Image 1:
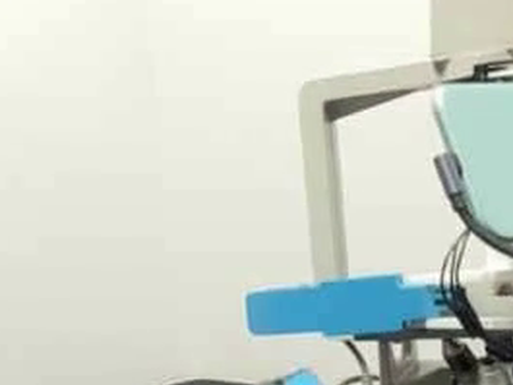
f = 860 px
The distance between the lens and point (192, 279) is 1.3 m.
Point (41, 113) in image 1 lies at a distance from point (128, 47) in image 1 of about 0.2 m.
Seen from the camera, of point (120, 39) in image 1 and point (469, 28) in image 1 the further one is point (120, 39) in image 1.
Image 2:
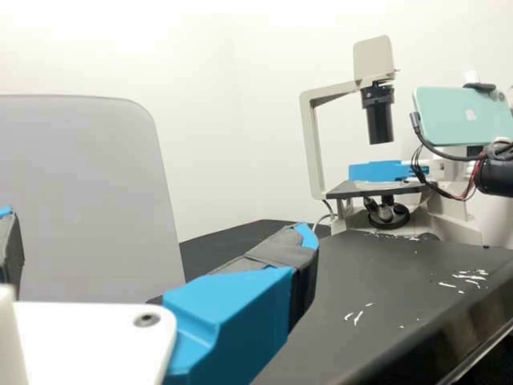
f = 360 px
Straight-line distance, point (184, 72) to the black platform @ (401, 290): 1.0 m.
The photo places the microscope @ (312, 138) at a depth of 0.7 m.
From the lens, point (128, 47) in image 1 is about 1.3 m away.
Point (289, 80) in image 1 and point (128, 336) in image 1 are 0.4 m apart.
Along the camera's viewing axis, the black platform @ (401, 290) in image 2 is 0.3 m out.
